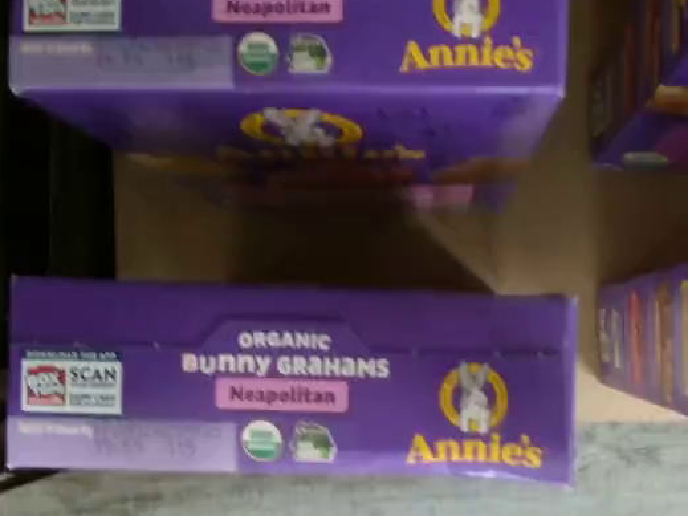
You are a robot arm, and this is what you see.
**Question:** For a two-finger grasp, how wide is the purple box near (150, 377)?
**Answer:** 4.3 cm

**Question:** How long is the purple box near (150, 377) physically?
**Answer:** 13.5 cm

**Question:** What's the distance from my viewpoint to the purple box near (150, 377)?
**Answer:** 19.1 cm

